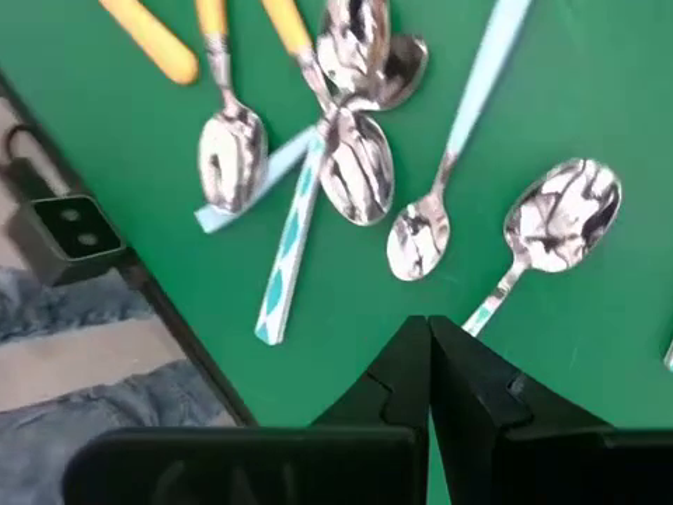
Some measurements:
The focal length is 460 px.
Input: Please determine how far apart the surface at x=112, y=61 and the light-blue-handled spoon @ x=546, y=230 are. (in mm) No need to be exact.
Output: 264 millimetres
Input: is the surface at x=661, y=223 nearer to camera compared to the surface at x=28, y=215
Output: Yes
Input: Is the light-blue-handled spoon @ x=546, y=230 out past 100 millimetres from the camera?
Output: Yes
